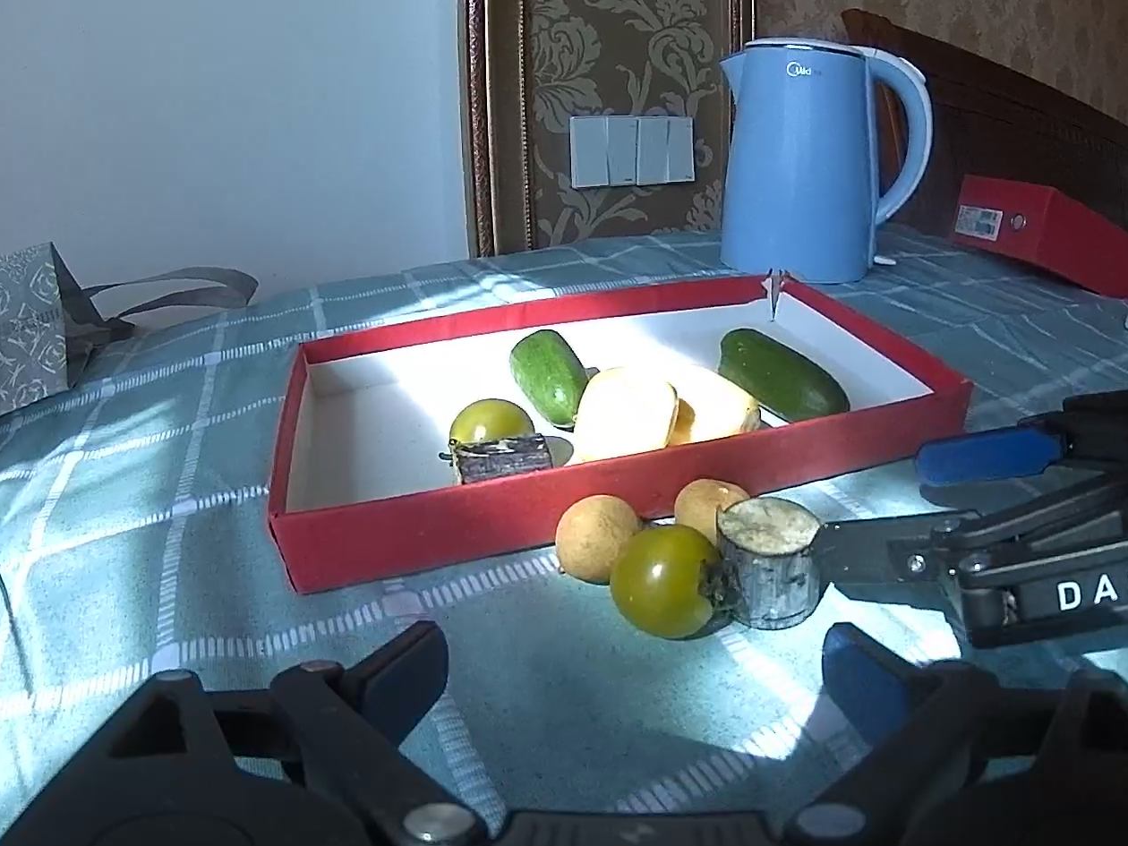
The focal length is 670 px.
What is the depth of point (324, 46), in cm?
56.6
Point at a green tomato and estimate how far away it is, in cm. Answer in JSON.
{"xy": [659, 572], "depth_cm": 18.8}
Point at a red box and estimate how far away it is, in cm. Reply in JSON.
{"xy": [1022, 220], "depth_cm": 64.8}
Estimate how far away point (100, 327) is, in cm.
46.1
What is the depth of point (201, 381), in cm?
38.3
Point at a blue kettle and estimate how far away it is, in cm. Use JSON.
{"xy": [803, 204], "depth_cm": 55.8}
